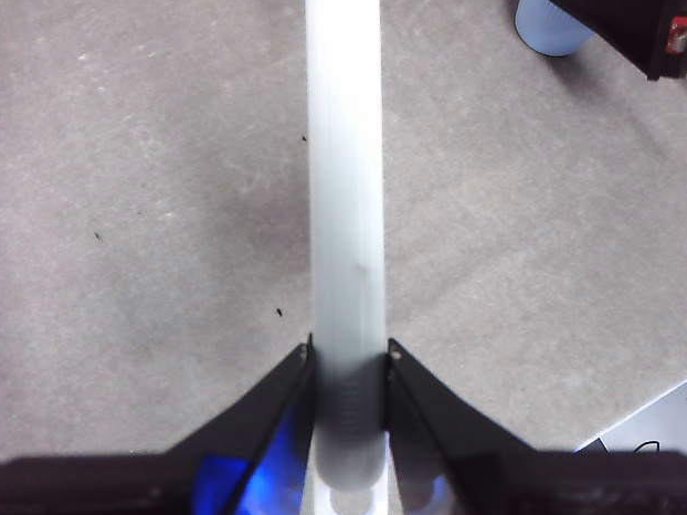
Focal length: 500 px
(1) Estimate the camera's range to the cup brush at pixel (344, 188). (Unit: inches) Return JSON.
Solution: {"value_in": 4}
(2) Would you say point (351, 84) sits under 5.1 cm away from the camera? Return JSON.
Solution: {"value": false}
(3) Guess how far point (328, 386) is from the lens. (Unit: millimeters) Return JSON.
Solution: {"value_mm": 117}
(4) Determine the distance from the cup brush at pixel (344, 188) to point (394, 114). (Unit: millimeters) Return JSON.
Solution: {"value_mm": 255}
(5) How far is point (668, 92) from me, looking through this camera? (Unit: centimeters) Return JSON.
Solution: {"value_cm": 37}
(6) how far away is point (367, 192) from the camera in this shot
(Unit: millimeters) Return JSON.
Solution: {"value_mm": 115}
